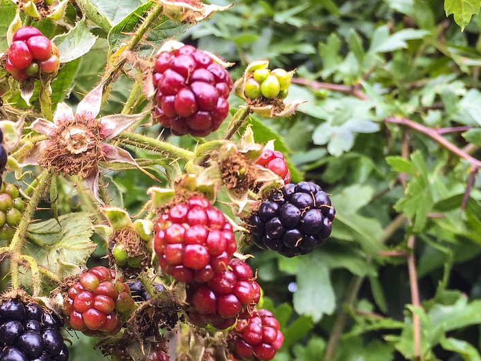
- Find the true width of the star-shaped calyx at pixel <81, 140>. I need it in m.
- 0.023 m
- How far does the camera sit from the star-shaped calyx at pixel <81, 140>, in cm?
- 11.1 cm
